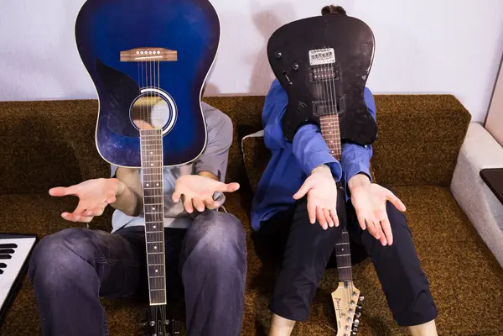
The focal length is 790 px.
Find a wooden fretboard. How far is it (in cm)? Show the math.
Position in the image: (153, 212)
Endpoints: (150, 129), (157, 304)
Size in the image = √((157 - 150)² + (304 - 129)²) = 175 px
True size ≈ 45.5 cm
Depth = focal length × true size / size in the image = 790 × 45.5 / 175 = 205.4 cm
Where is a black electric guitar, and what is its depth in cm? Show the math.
Position in the image: (333, 106)
Endpoints: (318, 18), (353, 333)
Size in the image = √((353 - 318)² + (333 - 18)²) = 317 px
True size ≈ 90.3 cm
Depth = focal length × true size / size in the image = 790 × 90.3 / 317 = 225.0 cm
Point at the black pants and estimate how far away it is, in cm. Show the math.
Position in the image: (318, 253)
Endpoints: (255, 241), (427, 283)
Size in the image = √((427 - 255)² + (283 - 241)²) = 177 px
True size ≈ 47.9 cm
Depth = focal length × true size / size in the image = 790 × 47.9 / 177 = 213.8 cm
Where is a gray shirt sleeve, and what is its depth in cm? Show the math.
Position in the image: (215, 143)
Endpoints: (215, 175), (217, 110)
Size in the image = √((217 - 215)² + (175 - 110)²) = 65 px
True size ≈ 18.7 cm
Depth = focal length × true size / size in the image = 790 × 18.7 / 65 = 227.3 cm
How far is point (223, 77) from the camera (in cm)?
270.7
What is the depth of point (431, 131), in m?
2.619
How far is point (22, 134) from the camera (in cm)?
257.2
